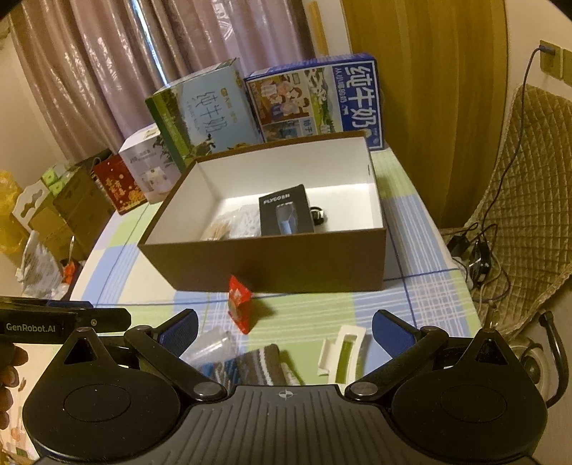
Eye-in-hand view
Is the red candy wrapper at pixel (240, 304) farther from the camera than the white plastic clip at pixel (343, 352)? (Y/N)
Y
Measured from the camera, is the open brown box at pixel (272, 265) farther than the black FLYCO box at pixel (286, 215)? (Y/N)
N
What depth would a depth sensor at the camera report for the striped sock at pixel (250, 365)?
Approx. 295 millimeters
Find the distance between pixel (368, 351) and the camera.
Approx. 298 millimeters
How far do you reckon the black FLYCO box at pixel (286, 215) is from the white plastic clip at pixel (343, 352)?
Approx. 217 millimeters
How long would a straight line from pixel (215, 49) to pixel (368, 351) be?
Approx. 1476 millimeters
